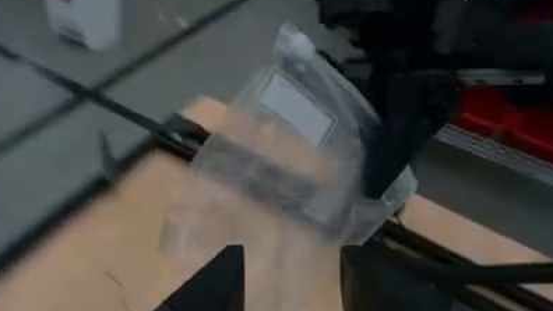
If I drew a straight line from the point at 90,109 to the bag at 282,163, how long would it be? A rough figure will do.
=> approximately 2.0 m
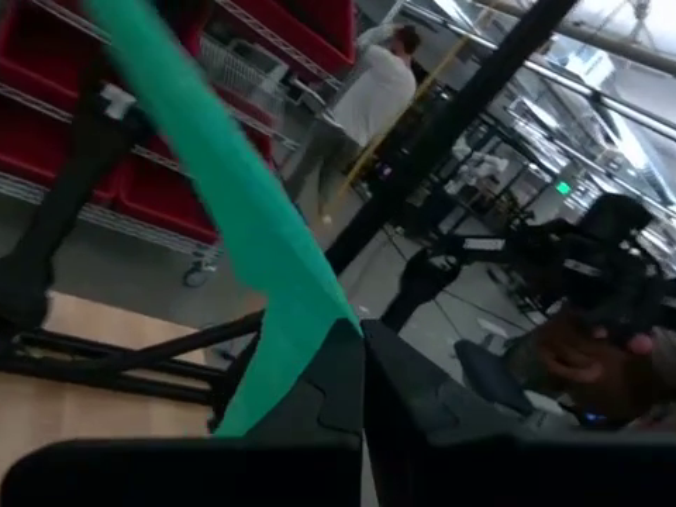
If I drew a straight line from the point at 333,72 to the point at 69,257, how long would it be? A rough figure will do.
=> approximately 1.5 m
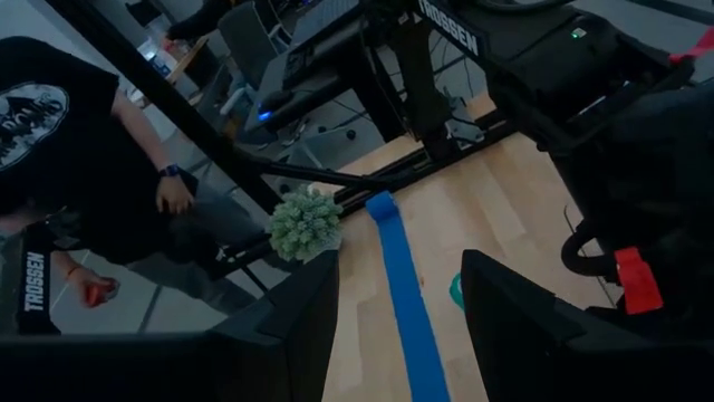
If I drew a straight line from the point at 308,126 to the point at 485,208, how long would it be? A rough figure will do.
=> approximately 2.5 m
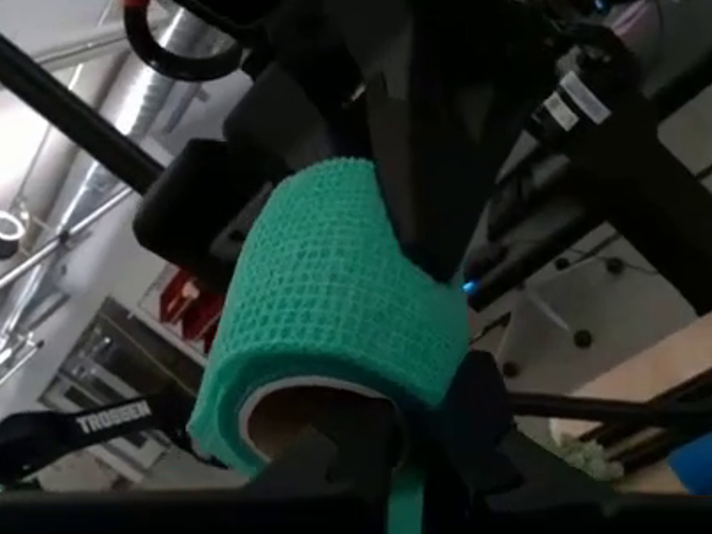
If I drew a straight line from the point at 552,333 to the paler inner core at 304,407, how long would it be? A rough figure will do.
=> approximately 2.4 m
